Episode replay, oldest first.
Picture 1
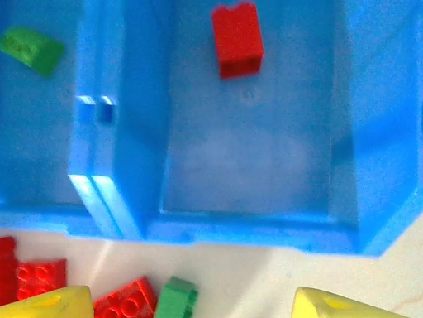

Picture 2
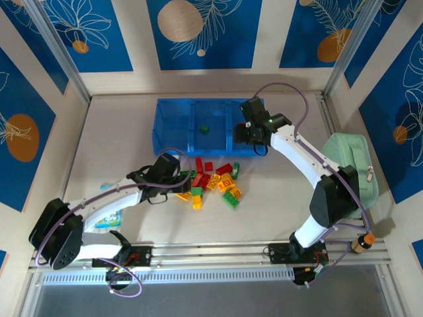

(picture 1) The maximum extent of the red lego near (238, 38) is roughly 49mm.
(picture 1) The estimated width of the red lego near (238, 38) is 32mm.
